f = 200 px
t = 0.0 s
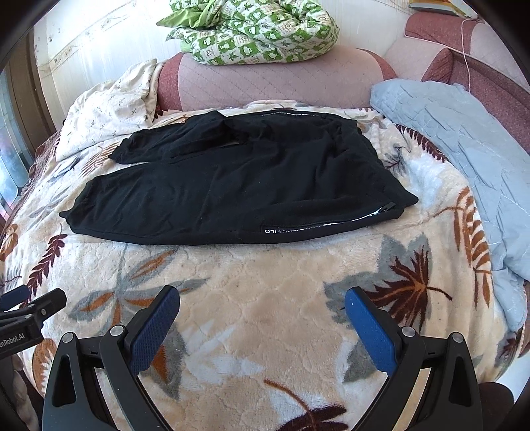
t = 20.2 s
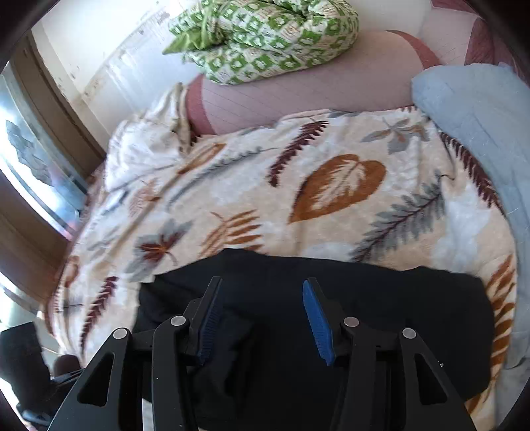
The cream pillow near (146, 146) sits 20.5 inches from the camera.
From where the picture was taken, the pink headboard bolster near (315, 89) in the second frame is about 16.2 inches away.
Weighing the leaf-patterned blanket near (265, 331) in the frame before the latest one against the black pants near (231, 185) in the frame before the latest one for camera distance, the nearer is the leaf-patterned blanket.
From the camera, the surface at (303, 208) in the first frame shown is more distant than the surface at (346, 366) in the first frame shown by 3.3 inches.
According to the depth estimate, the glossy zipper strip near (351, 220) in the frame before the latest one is 7.8 inches from the camera.
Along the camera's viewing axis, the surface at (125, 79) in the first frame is 16.6 inches out.
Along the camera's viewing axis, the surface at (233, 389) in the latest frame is 5.4 inches out.
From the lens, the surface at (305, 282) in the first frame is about 6.6 inches away.
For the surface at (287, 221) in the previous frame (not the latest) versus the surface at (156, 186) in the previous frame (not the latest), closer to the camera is the surface at (287, 221) in the previous frame (not the latest).
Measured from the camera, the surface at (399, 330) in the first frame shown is 2.5 inches away.
